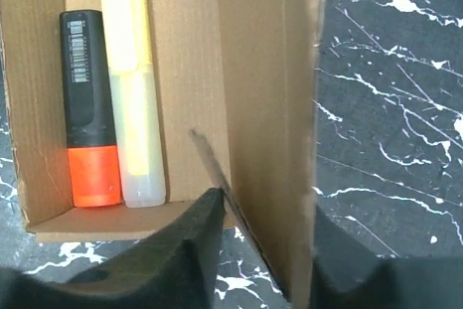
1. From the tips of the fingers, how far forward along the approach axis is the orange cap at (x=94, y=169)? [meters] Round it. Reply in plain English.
Measured along the approach axis, the fingertips are short of the orange cap at (x=94, y=169) by 0.05 meters.
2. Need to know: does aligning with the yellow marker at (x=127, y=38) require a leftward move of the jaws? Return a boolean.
true
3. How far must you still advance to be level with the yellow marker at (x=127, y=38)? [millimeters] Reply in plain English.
Ignoring sideways offset, the yellow marker at (x=127, y=38) is ahead of the fingertips along the gripper's axis by 105 millimeters.
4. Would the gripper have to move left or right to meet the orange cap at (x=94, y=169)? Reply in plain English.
For alignment with the orange cap at (x=94, y=169), the direction of travel is left.
